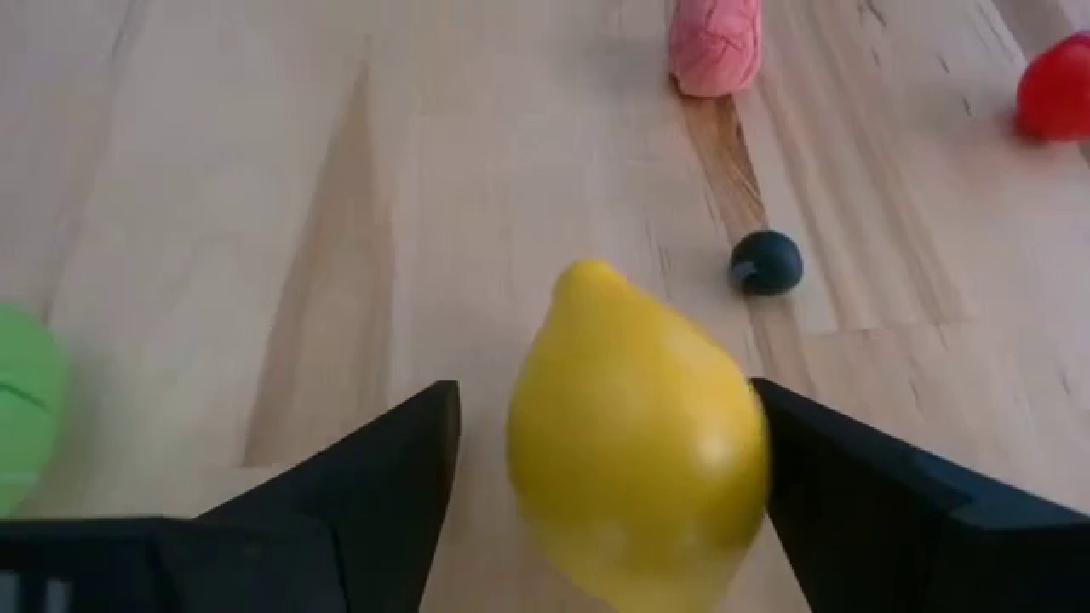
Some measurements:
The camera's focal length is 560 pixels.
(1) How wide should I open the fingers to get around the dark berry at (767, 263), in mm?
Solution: 16 mm.
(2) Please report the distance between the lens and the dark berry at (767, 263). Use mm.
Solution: 123 mm.
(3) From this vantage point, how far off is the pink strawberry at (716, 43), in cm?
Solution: 14.0 cm.
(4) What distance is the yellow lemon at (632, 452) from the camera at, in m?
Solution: 0.072 m.
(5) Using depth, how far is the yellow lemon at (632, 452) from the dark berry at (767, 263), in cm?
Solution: 6.9 cm.
